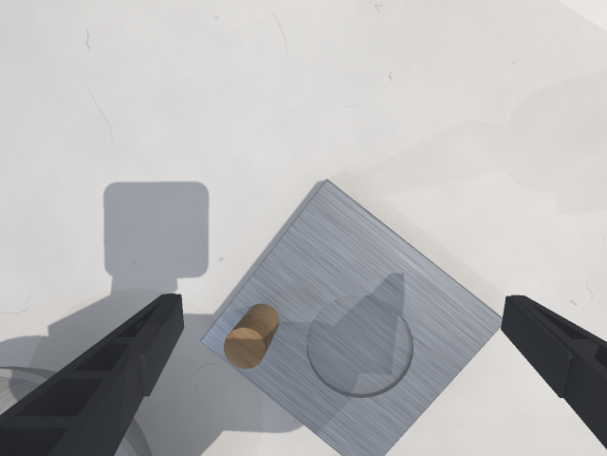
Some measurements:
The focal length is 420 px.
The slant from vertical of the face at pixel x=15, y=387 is 35 deg.
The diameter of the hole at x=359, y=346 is 3.9 cm.
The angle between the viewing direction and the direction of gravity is 8 deg.
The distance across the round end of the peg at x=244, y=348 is 1.3 cm.
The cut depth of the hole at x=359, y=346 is 0.3 cm.
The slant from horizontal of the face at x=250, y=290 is 0 deg.
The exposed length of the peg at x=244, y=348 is 2.8 cm.
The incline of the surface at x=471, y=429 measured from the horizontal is 0 deg.
